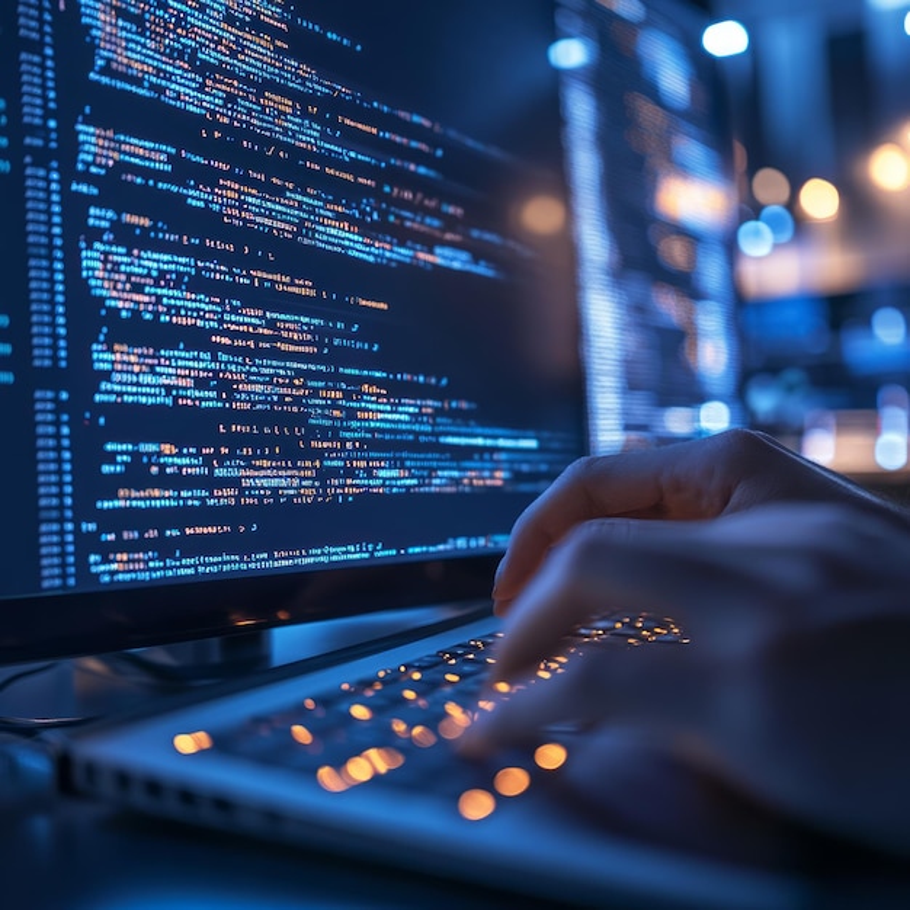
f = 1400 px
Operator: depth of the laptop keyboard located at (415, 720)
Measure in mm.
Robot: around 584 millimeters
